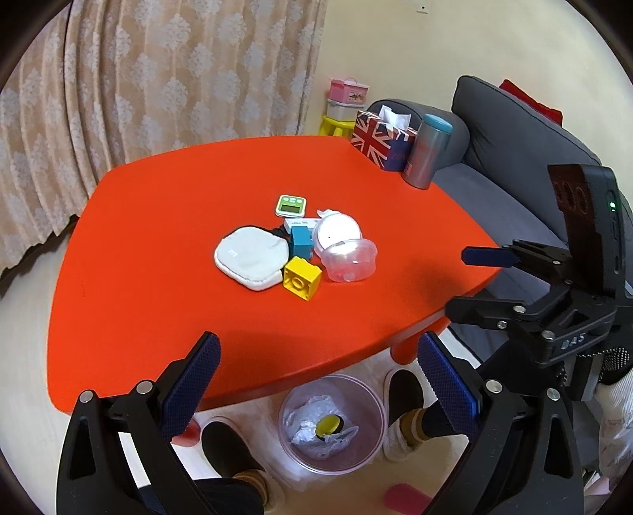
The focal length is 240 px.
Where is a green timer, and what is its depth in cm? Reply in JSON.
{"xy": [291, 206], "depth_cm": 33.9}
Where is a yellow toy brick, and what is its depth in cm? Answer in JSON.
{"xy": [302, 277], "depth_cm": 23.5}
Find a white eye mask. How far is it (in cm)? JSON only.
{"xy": [253, 256], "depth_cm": 25.4}
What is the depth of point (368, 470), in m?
0.474
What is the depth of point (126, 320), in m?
0.189
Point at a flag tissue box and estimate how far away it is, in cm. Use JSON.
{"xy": [383, 136], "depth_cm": 46.2}
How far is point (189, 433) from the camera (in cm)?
42.2
